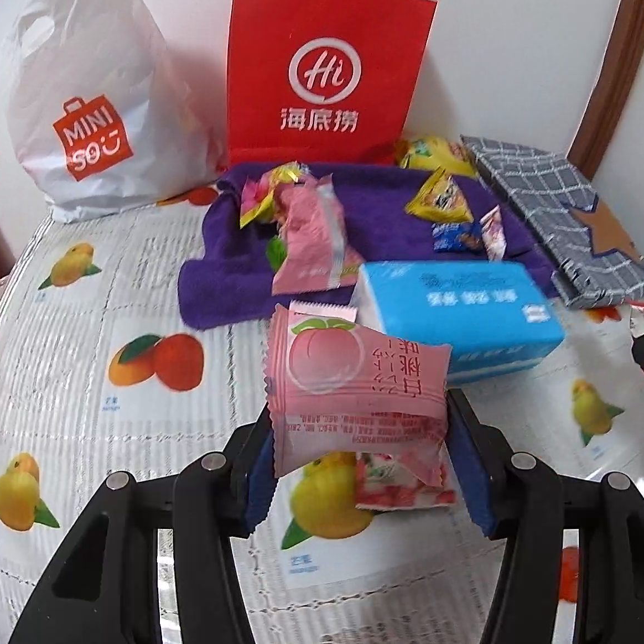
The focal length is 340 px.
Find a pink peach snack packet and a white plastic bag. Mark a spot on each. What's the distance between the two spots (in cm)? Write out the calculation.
Pink peach snack packet: pixel (344, 385), depth ≈ 9.4 cm
White plastic bag: pixel (107, 135), depth ≈ 25.0 cm
Offset across the image ≈ 34.4 cm
Depth offset = 25.0 - 9.4 = 15.6 cm
Straight-line distance = √(offset across the image² + depth offset²) = √(34.4² + 15.6²) = 37.8 cm
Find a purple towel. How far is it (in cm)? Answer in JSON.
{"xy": [221, 287], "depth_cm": 23.9}
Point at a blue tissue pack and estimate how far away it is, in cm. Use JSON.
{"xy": [488, 310], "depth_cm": 23.7}
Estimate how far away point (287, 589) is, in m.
0.140
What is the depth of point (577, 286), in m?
0.331
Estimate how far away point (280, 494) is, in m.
0.182
